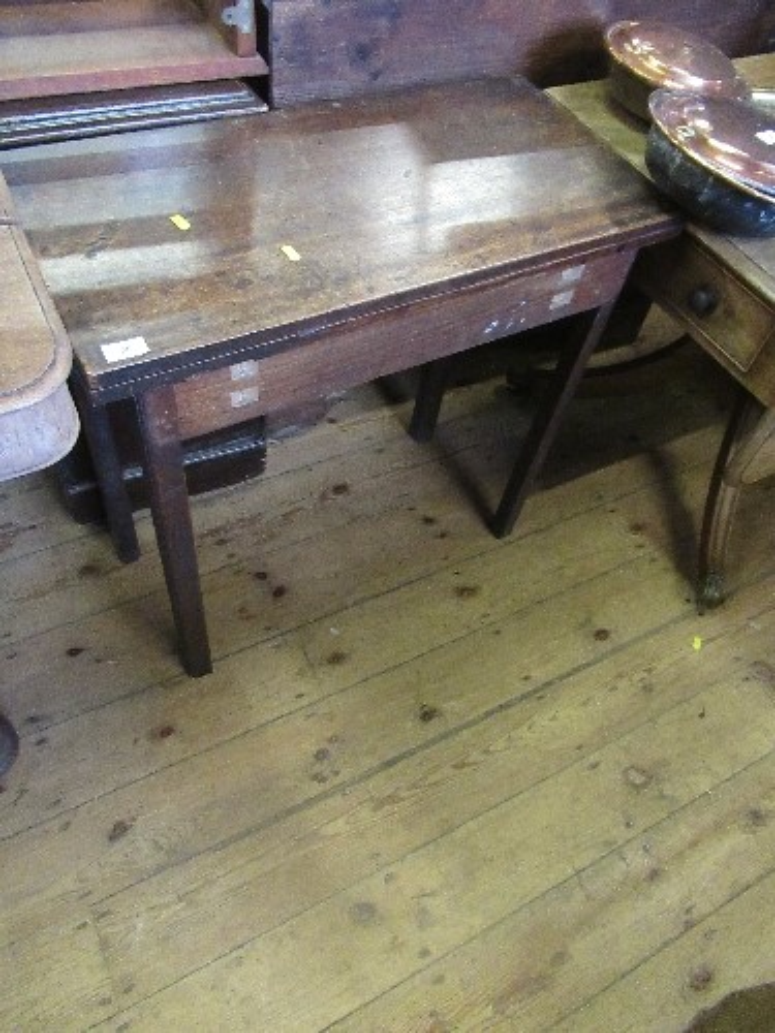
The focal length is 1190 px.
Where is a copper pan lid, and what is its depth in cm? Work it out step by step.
Position in the image: (672, 58)
Endpoints: (606, 34), (747, 87)
Size in pixels = sqrt((747 - 606)^2 + (87 - 34)^2) = 151 px
Actual size ≈ 28.0 cm
Depth = focal length * actual size / size in pixels = 1190 * 28.0 / 151 = 220.7 cm
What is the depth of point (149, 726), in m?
2.25
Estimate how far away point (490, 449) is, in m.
2.83
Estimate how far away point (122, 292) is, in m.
1.67
